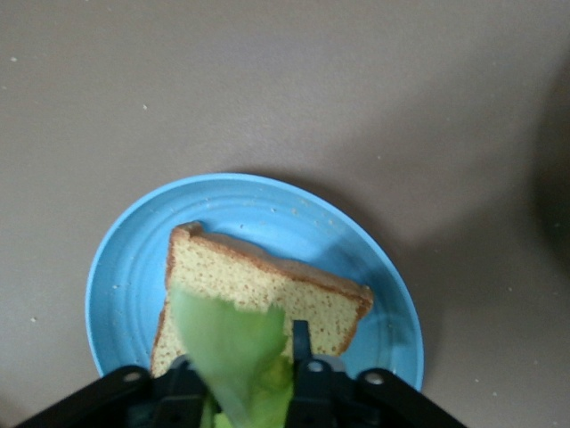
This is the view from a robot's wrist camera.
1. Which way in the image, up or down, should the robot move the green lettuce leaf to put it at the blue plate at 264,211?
Up.
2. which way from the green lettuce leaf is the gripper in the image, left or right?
Right.
